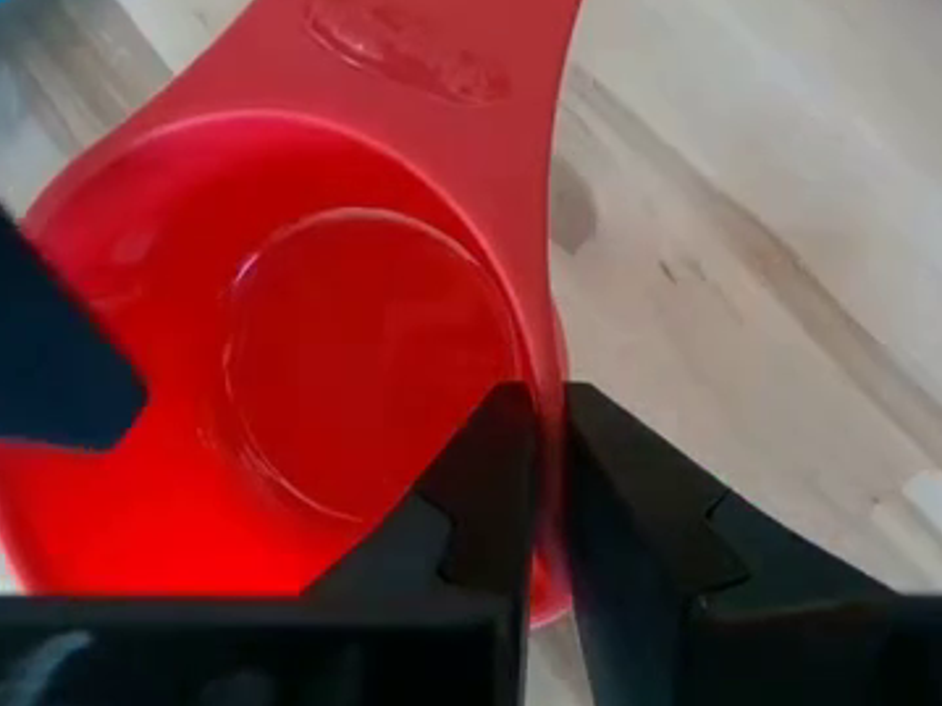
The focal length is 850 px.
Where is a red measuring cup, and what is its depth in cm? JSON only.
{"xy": [295, 229], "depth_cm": 13.6}
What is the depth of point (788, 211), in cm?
20.8
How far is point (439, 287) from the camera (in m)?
0.131
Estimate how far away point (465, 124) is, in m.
0.104
